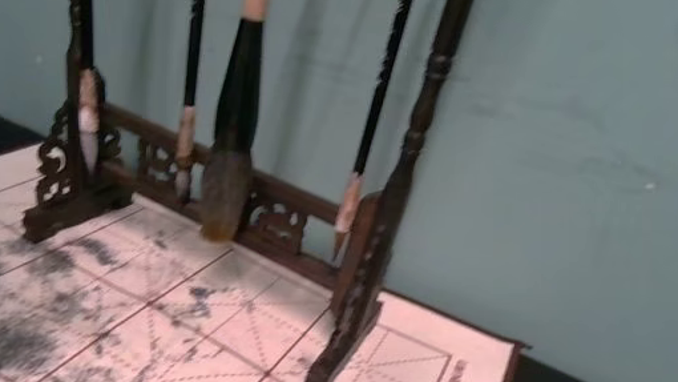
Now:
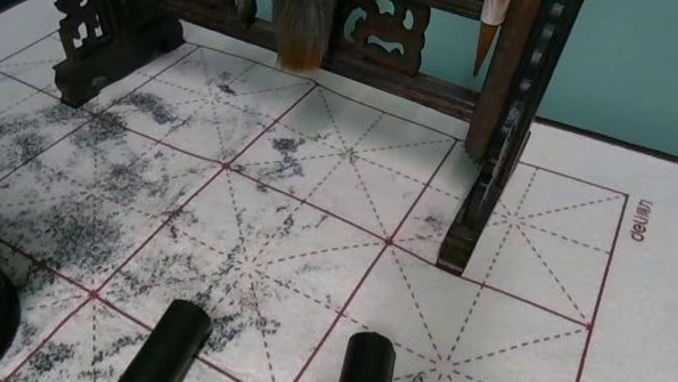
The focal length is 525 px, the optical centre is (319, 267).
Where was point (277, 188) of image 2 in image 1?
[187, 324]
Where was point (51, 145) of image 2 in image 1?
[8, 271]
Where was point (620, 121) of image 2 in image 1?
[453, 301]
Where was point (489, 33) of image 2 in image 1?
[342, 236]
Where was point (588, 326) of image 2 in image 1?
out of view
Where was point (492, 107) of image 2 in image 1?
[344, 284]
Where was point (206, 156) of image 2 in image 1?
[135, 294]
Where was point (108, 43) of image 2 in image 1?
[71, 199]
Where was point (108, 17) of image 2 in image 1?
[76, 181]
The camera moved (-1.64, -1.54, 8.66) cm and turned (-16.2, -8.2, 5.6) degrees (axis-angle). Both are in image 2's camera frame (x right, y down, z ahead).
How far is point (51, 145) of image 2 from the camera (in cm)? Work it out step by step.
Same point in image 1: (8, 271)
Lens distortion: small
Without the rotation = (8, 271) rotated by (16.2, 8.2, -5.6) degrees = (90, 150)
Shift in x = 90 - 51 = 39 px
Pixels from centre = 90 - 319 = -229 px
Depth = (focal length * move right - pixels from centre * move ahead) / shift = (525 * (-1.64) - (-229) * 8.66) / 39 = (-861 - (-1983.14)) / 39 = 1122.14 / 39 = 28.8 cm
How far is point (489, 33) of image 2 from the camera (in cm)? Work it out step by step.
Same point in image 1: (342, 236)
Lens distortion: small
Without the rotation = (342, 236) rotated by (16.2, 8.2, -5.6) degrees = (411, 72)
Shift in x = 411 - 489 = -78 px
Pixels from centre = 411 - 319 = 92 px
Depth = (focal length * move right - pixels from centre * move ahead) / shift = (525 * (-1.64) - 92 * 8.66) / (-78) = (-861 - 796.72) / (-78) = -1657.72 / (-78) = 21.3 cm
